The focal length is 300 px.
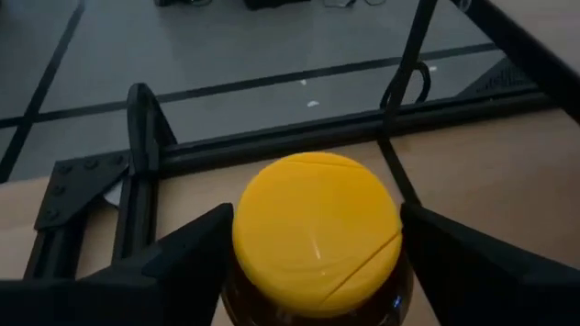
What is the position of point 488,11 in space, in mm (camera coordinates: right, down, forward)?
(85, -64, 126)

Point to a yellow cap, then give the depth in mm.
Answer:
(315, 227), 84 mm

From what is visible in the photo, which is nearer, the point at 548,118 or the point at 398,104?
the point at 398,104

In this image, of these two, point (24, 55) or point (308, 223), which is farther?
point (24, 55)

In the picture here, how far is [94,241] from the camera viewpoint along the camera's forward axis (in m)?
0.226

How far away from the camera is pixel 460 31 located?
1.795 meters

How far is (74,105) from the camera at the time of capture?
5.098 ft

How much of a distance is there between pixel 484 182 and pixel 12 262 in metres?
0.366

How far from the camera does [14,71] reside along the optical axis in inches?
69.07

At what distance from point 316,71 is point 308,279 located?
1.659 m

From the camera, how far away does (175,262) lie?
0.065 m

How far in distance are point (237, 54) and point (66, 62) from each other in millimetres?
1041

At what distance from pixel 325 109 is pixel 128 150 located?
127.3cm

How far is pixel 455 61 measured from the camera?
64.52 inches

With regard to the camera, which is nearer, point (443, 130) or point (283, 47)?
point (443, 130)

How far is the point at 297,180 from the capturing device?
93 mm

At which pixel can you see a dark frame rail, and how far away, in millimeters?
(141, 136), 242 millimeters

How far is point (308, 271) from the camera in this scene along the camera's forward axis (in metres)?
0.077

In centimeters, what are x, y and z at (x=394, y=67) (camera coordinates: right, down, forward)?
(57.2, -52.4, 163.0)
